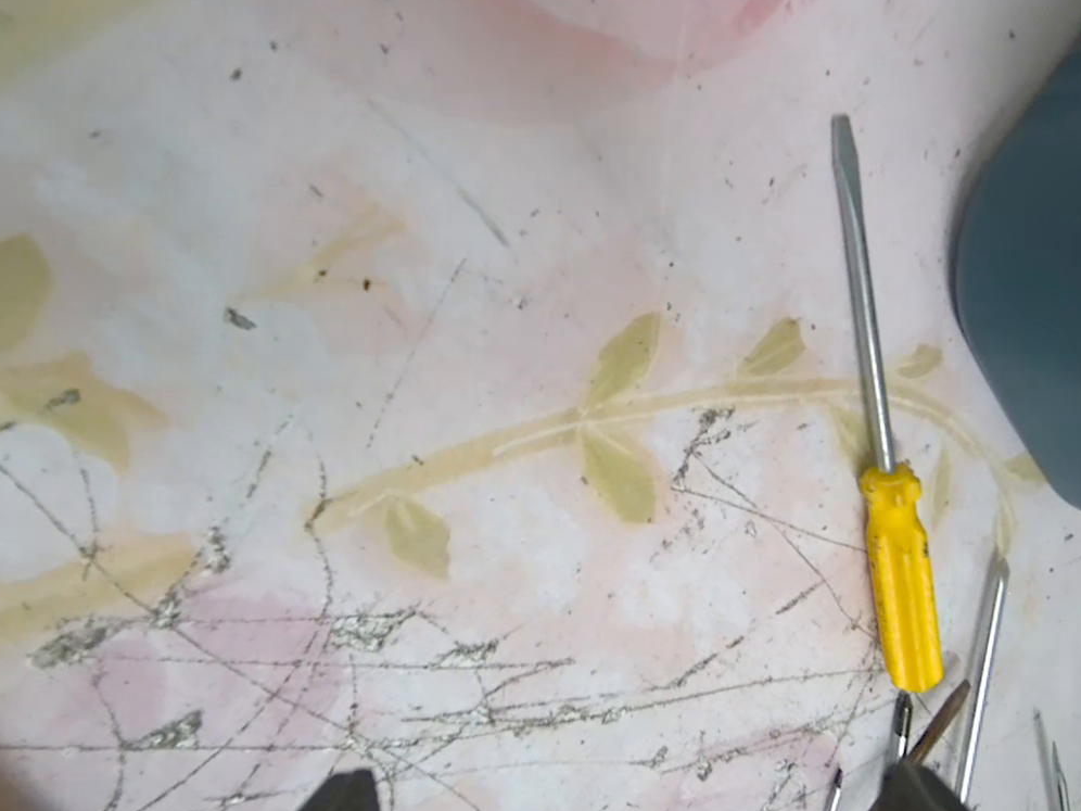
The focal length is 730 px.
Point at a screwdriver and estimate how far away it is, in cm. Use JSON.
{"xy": [899, 553], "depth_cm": 21.2}
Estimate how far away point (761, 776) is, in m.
0.23
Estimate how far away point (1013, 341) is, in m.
0.20
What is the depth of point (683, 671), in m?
0.20
